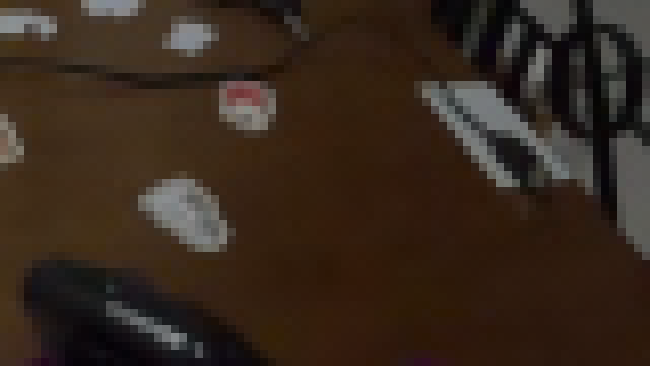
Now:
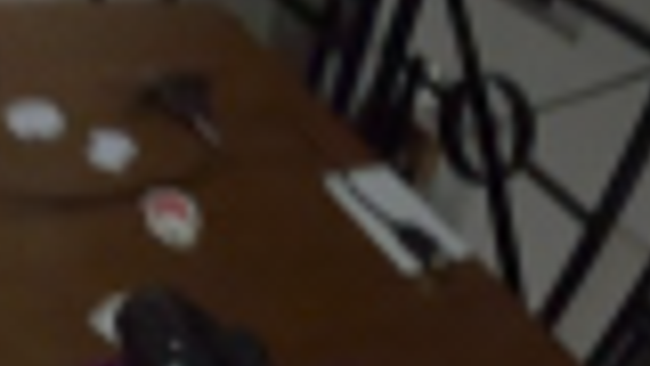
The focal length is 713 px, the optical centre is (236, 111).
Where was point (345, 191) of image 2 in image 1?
[440, 99]
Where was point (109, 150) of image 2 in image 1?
[187, 36]
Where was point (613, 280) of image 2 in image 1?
out of view
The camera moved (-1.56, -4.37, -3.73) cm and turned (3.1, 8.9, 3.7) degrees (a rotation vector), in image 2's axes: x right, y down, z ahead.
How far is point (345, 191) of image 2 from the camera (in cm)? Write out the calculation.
Match in image 1: (440, 99)
Lens distortion: small
With the camera's turn undone = (440, 99) rotated by (-3.1, -8.9, -3.7) degrees = (325, 128)
Parallax in y = 128 - 191 = -63 px
Pixels from centre = 128 - 111 = 17 px
Depth = (focal length * move down - pixels from centre * move ahead) / parallax = (713 * (-4.37) - 17 * (-3.73)) / (-63) = (-3115.81 - (-63.41)) / (-63) = -3052.4 / (-63) = 48.5 cm
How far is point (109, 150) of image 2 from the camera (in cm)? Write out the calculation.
Match in image 1: (187, 36)
Lens distortion: small
With the camera's turn undone = (187, 36) rotated by (-3.1, -8.9, -3.7) degrees = (70, 81)
Parallax in y = 81 - 150 = -69 px
Pixels from centre = 81 - 111 = -30 px
Depth = (focal length * move down - pixels from centre * move ahead) / parallax = (713 * (-4.37) - (-30) * (-3.73)) / (-69) = (-3115.81 - 111.9) / (-69) = -3227.71 / (-69) = 46.8 cm
